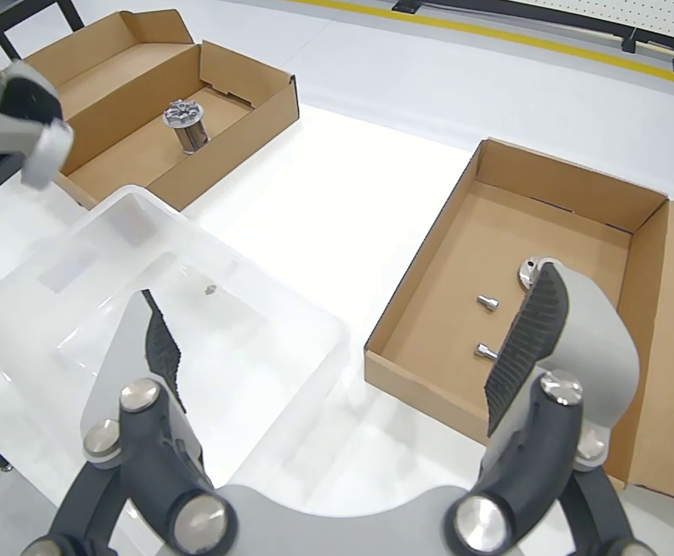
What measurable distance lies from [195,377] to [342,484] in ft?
0.55

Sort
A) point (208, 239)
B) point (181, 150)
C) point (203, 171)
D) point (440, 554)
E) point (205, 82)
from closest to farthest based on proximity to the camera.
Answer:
point (440, 554), point (208, 239), point (203, 171), point (181, 150), point (205, 82)

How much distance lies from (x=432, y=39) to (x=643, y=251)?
4.793 feet

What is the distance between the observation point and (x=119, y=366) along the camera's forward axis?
9.1cm

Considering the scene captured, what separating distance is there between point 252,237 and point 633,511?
1.463 ft

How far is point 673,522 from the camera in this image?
28.1 cm

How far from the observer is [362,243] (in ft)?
1.41

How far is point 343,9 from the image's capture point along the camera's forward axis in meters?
1.63

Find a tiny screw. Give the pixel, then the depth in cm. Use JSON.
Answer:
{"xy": [208, 290], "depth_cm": 42.1}

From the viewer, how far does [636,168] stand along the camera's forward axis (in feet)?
3.34

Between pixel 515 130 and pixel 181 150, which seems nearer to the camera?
pixel 181 150

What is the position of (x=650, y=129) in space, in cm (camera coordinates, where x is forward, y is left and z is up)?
(108.8, -103.3, 48.2)

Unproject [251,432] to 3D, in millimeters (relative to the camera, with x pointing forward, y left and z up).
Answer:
(344, 75, -136)

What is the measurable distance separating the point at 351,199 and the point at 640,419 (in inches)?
13.81

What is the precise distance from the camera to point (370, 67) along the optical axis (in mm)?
1388

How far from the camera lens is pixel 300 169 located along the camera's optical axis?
0.50 meters

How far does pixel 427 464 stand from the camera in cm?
31.5

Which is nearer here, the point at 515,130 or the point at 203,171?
the point at 203,171
